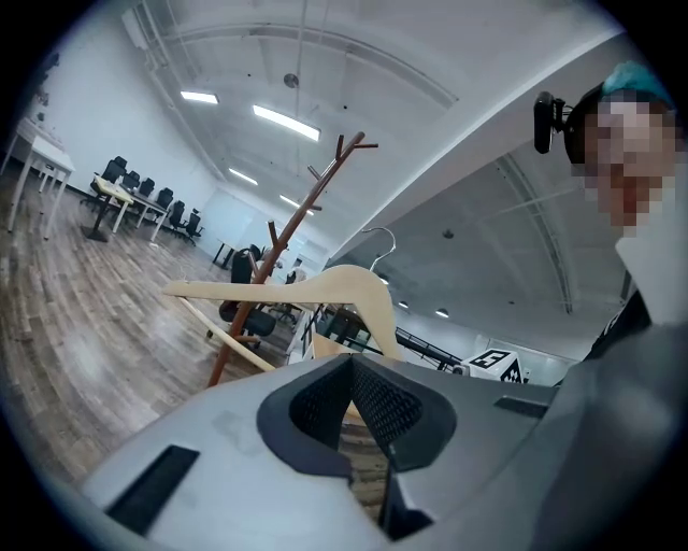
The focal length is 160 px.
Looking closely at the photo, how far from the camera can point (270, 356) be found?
5.802 feet

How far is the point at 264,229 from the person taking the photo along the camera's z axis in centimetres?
525.4

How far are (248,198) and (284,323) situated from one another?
5.02 meters

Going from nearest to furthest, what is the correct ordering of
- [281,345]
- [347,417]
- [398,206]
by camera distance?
1. [347,417]
2. [398,206]
3. [281,345]

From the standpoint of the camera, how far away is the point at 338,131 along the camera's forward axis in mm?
2360

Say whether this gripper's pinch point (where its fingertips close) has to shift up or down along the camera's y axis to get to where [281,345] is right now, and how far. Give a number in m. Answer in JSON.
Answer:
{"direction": "down", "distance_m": 1.011}

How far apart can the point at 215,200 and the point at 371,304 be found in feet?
25.01

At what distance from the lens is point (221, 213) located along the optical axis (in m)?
5.02

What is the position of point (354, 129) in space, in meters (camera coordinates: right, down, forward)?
(0.141, -2.442, 2.192)

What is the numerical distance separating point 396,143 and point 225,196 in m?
6.34

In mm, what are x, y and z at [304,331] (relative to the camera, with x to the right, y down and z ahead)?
(-685, 957, 2579)

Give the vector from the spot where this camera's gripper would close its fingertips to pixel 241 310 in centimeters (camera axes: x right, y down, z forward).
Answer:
(-32.9, 5.7, 33.3)

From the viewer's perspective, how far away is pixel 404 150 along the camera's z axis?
2149 mm

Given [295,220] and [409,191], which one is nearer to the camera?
[295,220]

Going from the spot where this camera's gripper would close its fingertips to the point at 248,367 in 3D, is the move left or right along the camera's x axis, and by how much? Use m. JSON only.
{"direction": "left", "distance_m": 0.980}

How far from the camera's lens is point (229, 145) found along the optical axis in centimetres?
379.8

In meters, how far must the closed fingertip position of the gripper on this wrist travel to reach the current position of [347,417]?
0.57

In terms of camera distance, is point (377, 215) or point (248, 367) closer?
point (248, 367)

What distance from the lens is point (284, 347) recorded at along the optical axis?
2.23 metres

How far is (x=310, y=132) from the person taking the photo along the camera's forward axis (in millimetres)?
1776

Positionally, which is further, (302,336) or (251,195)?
(251,195)

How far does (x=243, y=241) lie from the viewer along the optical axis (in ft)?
16.57

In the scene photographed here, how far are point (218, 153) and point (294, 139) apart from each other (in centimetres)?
338.2

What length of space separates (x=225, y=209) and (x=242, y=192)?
0.94 m

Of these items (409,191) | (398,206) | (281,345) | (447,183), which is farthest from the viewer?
(281,345)

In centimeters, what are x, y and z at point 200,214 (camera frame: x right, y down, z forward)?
(-562.2, -232.8, 482.8)

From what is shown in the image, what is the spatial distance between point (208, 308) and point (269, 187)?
5295 mm
